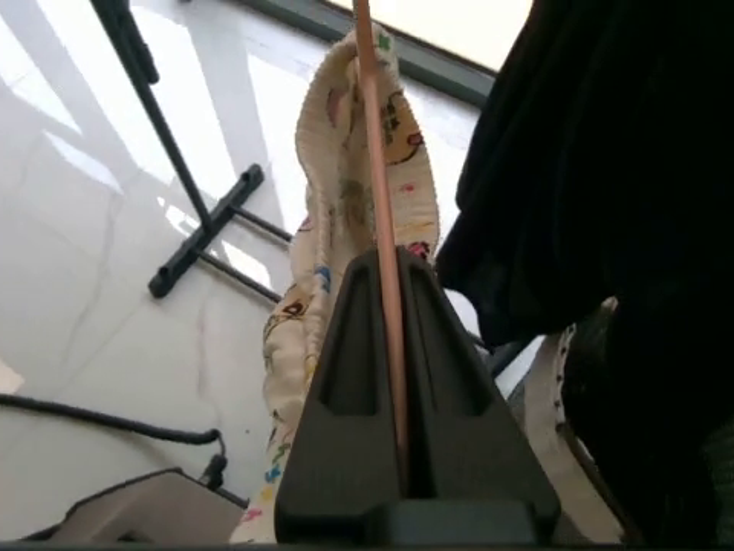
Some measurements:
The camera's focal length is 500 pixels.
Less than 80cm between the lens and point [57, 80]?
Nope.
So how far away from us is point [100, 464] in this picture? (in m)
0.831m.
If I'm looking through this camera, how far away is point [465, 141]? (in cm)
106.4cm.
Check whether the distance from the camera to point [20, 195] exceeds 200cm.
Nope.
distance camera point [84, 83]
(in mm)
1116mm.
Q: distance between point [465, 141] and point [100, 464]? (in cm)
93.8cm.
